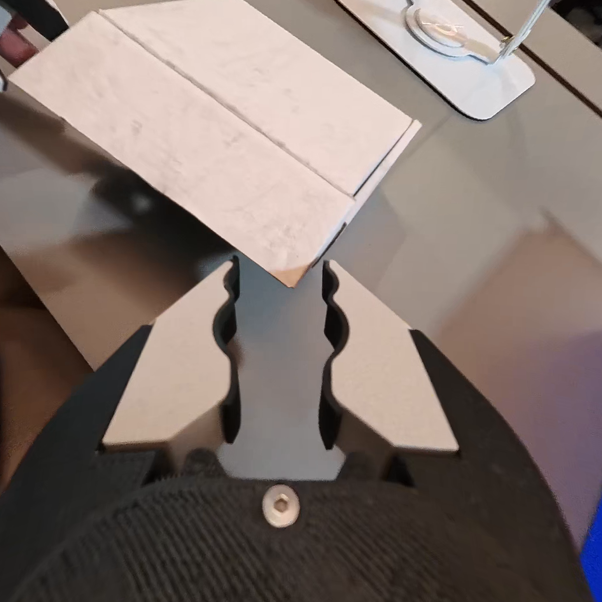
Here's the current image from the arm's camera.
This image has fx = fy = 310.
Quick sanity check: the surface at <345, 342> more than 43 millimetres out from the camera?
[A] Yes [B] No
A

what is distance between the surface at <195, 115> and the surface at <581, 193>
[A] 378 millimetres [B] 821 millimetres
A

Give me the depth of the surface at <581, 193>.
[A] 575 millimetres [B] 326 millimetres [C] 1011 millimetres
B

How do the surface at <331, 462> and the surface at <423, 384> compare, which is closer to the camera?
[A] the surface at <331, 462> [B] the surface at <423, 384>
B

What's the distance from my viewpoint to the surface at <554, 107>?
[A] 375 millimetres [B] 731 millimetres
A

